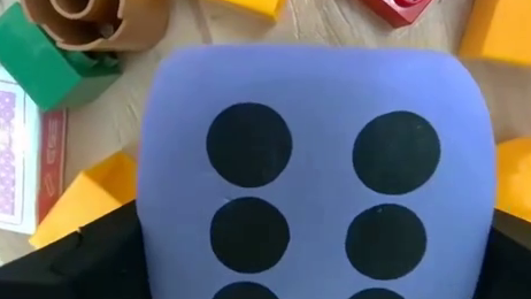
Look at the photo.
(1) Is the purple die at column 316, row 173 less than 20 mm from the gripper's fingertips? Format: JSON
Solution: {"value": false}
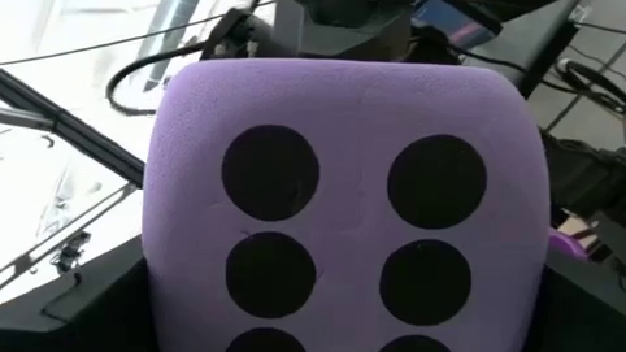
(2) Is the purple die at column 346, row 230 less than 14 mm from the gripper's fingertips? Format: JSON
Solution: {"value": false}
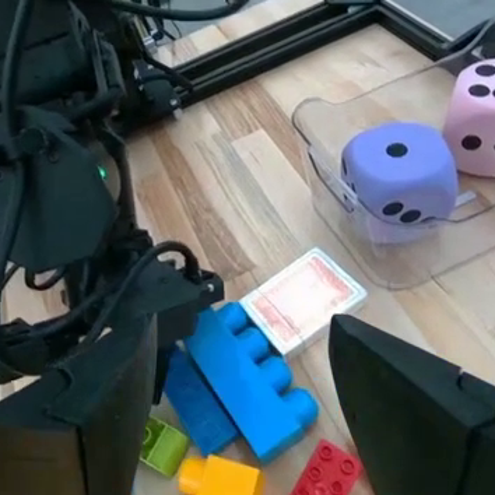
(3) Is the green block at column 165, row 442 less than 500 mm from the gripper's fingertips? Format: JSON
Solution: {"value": true}
